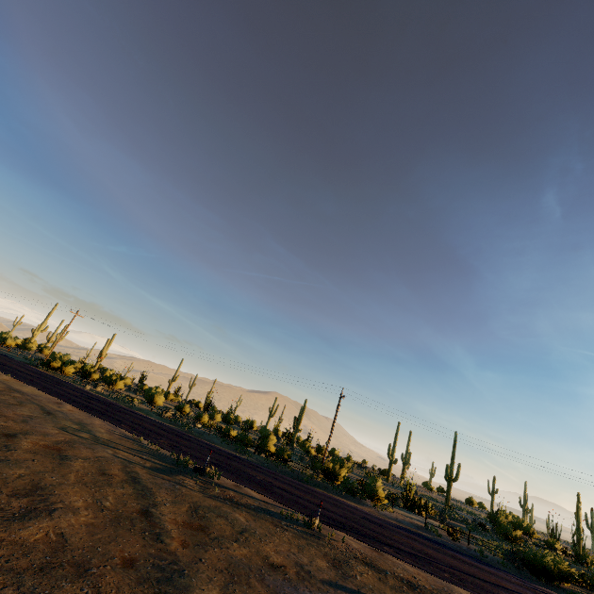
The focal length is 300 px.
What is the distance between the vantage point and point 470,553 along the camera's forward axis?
19751 millimetres

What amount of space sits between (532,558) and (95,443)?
90.9 ft

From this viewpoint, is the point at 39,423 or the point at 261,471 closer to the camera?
the point at 39,423

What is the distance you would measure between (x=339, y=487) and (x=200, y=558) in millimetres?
20314

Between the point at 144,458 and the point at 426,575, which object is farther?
the point at 144,458

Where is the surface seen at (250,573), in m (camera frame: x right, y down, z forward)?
(-1.27, 7.55, 8.14)

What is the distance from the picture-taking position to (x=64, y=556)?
248 inches

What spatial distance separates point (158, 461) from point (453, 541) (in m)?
21.1

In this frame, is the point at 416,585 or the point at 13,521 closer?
the point at 13,521

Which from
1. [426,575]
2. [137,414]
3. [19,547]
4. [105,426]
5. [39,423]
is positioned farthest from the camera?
[137,414]

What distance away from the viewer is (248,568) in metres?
8.38

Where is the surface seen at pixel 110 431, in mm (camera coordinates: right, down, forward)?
(-11056, 8051, 17775)

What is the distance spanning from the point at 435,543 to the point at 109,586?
20339mm

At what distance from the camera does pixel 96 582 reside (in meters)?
5.88

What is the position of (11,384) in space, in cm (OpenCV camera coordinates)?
(-2021, 627, 2119)

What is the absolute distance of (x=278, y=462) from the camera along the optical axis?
85.5ft

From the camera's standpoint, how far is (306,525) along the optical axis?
13035mm

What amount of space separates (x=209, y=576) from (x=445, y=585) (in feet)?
34.9

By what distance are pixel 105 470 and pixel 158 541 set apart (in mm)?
5317

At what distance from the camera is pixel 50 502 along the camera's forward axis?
811 centimetres

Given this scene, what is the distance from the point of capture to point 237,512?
1208 centimetres

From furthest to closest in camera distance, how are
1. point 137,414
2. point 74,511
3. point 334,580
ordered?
point 137,414 → point 334,580 → point 74,511

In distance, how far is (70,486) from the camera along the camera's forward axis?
936 cm
